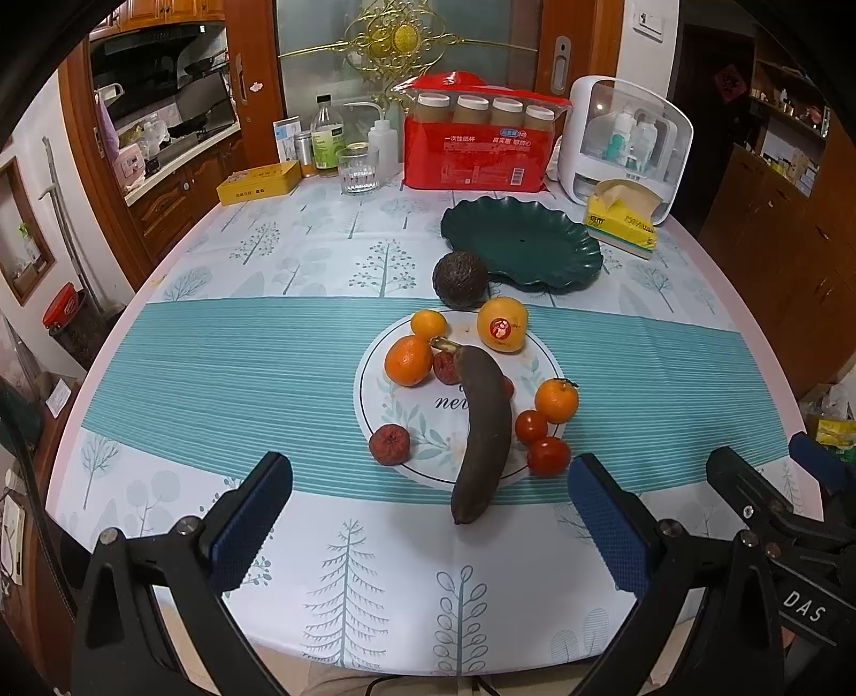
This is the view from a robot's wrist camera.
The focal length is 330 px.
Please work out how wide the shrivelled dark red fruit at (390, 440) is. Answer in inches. 1.2 in.
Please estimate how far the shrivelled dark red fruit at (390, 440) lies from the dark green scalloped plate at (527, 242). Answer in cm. 36.3 cm.
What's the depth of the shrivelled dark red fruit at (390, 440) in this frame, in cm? 24.5 cm.
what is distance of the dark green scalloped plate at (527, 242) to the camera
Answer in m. 0.453 m.
